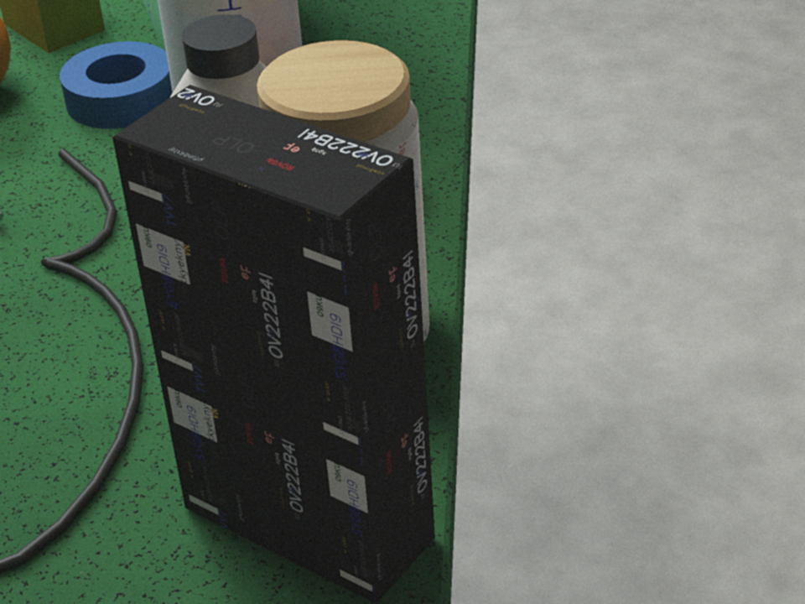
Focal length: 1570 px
**Check whether the distance from the camera to the box at <286, 331> is below 0.9 m. Yes or no?**
Yes

**I need the actual distance from the point at <586, 324> to the box at <286, 331>, not the on-screen one. [meters] Roughly is fine.**
1.3 m

**Depth of the point at <449, 549> from the viewer, in meters? Roughly is fine.**
0.6 m

**What is the true 3D distance from the point at <272, 54> to the point at <449, 549>, in meters? Roughly is fine.**
0.3 m

**what is distance of the point at <586, 324> to the camera
[meters] Roughly is fine.**
1.8 m

